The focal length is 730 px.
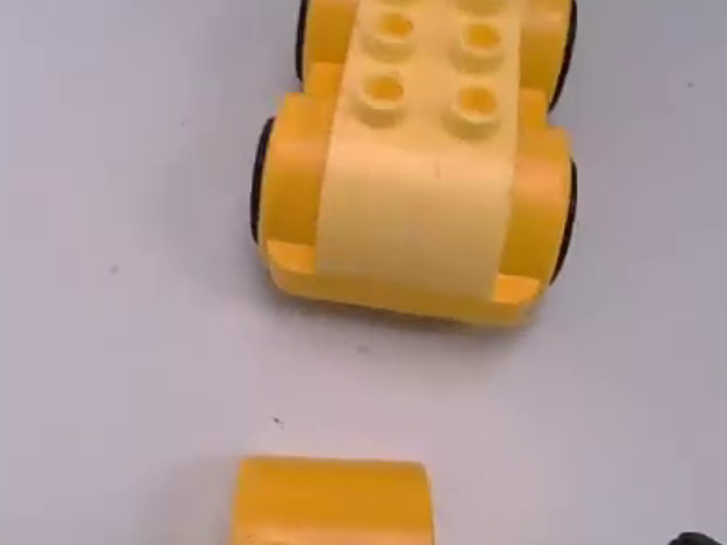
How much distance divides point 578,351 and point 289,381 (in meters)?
0.061

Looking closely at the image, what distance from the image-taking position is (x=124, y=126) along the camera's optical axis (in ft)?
0.581

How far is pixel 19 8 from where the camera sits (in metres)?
0.196

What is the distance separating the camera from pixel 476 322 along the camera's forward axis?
14.1 cm

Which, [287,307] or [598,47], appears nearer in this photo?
[287,307]

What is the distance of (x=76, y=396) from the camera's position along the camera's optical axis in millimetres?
140

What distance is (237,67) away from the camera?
7.46 inches

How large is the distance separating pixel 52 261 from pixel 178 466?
0.183 ft

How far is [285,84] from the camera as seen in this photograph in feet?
0.615

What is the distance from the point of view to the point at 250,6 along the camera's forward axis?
202 mm

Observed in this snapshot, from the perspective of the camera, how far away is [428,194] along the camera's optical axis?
126mm

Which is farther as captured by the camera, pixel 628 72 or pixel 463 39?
pixel 628 72

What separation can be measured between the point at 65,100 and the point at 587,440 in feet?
0.480

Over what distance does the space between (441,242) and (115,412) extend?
0.071 m

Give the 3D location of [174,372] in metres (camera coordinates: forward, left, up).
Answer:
(0.144, 0.038, -0.020)

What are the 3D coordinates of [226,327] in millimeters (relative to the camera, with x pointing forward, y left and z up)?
(151, 29, -12)

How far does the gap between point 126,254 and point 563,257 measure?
0.303ft

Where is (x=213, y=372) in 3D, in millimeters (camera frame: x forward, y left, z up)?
(145, 31, -20)

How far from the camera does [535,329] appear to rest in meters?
0.155

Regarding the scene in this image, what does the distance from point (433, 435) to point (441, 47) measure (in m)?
0.075

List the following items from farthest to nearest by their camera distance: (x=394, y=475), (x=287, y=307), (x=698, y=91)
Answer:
1. (x=698, y=91)
2. (x=287, y=307)
3. (x=394, y=475)

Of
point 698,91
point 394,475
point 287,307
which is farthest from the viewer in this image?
point 698,91

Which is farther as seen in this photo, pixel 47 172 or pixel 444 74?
pixel 47 172
